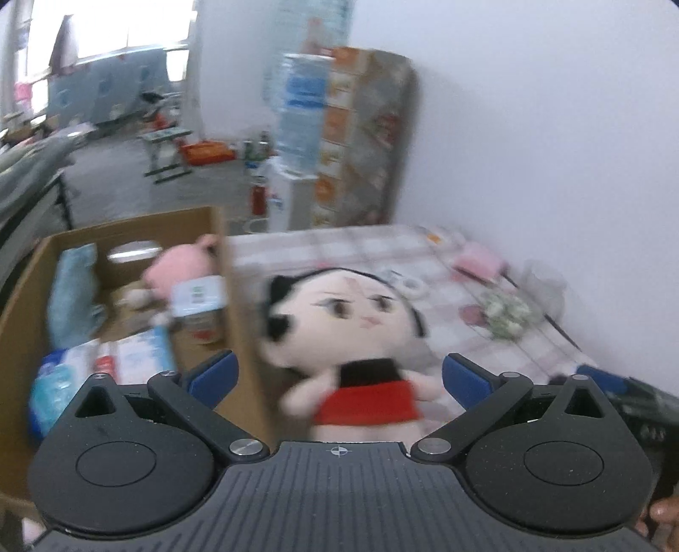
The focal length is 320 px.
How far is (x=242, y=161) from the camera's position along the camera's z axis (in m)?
2.064

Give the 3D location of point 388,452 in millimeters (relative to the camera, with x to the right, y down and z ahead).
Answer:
(10, 36, 60)

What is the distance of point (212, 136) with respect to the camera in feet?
6.932

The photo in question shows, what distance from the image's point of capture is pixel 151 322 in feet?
1.114

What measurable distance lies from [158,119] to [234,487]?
337.4 cm

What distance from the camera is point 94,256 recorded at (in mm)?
356

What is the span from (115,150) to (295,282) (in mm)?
2997

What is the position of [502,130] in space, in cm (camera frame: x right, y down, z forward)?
(31.1, -29.1, 50.8)

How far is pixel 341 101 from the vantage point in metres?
0.682

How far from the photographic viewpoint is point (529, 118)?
44.2 cm

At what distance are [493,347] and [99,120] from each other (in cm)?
402.0

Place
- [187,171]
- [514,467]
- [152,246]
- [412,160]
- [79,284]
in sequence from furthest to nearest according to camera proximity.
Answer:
[187,171]
[412,160]
[152,246]
[79,284]
[514,467]

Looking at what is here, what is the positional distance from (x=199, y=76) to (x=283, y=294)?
235.9cm

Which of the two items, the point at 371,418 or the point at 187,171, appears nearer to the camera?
the point at 371,418

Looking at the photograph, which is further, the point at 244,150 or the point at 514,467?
the point at 244,150

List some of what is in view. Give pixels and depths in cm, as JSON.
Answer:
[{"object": "plush doll", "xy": [348, 336], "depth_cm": 26.4}, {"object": "checked bed sheet", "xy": [425, 263], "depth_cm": 53.7}, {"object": "pink plush", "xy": [178, 272], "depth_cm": 35.4}, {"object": "cup", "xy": [200, 306], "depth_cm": 32.1}, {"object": "cardboard box", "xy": [234, 305], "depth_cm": 25.6}, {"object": "patterned mattress", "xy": [361, 136], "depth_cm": 70.3}]

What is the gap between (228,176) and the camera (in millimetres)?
1832

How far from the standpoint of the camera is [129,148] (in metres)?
2.217
